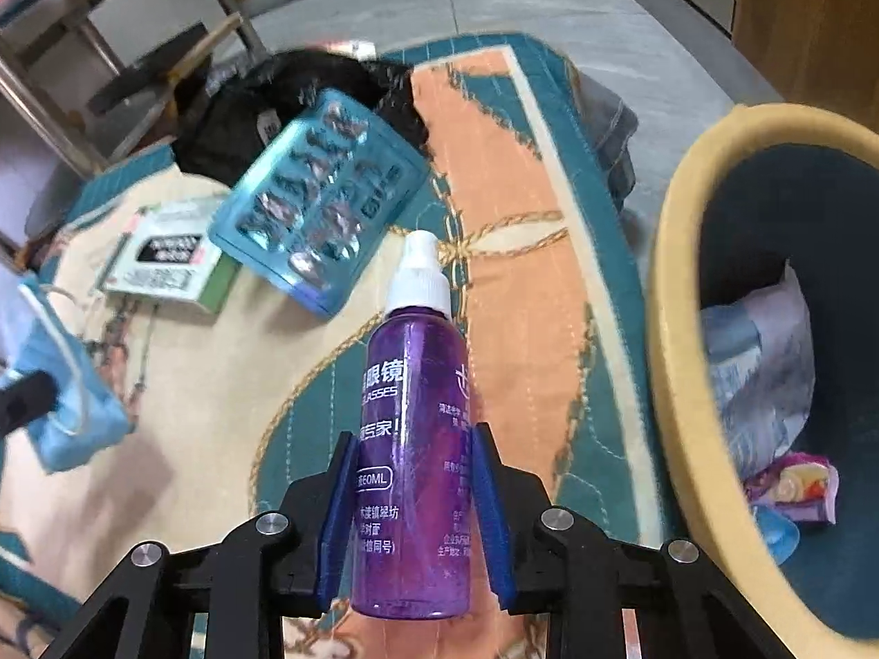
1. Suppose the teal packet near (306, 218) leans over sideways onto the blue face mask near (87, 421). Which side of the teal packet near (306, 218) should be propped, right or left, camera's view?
left
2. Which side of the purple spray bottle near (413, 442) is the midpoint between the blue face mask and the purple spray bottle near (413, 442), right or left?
left
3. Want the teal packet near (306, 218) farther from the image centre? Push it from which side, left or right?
right
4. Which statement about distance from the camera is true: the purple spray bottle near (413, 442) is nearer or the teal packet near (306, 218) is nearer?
the purple spray bottle is nearer
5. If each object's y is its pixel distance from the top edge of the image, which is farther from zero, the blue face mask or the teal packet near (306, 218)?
the blue face mask
